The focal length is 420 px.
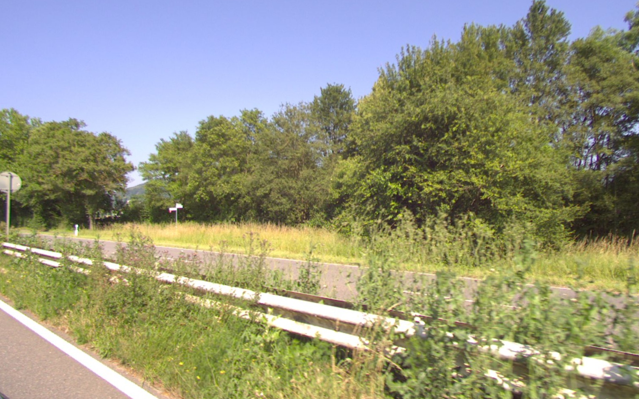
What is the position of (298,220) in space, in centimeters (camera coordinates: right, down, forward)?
(-182, 185, 3784)

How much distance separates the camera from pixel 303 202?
1470 inches

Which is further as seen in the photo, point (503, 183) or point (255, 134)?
point (255, 134)

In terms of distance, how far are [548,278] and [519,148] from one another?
4366 millimetres

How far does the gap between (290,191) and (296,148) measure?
4520mm

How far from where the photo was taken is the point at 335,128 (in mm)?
37486

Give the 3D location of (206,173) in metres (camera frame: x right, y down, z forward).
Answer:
(-10.93, -2.49, 41.87)

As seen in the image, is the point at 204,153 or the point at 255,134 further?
the point at 204,153

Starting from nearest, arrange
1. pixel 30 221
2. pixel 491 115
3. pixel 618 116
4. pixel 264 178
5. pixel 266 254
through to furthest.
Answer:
pixel 491 115
pixel 266 254
pixel 618 116
pixel 264 178
pixel 30 221

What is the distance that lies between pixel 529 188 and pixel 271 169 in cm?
2529

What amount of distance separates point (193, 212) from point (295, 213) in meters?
17.5

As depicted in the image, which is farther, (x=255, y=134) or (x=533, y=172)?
(x=255, y=134)

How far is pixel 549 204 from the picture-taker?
45.0 feet

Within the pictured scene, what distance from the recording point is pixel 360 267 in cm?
1450

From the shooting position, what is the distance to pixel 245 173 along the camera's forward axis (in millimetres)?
45403

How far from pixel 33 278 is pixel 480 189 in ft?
39.6

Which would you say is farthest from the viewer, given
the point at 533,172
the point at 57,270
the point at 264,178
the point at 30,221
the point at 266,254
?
the point at 30,221

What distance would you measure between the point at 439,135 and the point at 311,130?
66.1 ft

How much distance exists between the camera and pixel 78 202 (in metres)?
50.5

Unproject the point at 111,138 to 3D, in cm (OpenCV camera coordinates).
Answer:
(-2415, -691, 5089)

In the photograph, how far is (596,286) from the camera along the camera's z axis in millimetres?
9468

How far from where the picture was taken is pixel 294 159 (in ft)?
120

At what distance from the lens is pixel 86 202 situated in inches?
1947
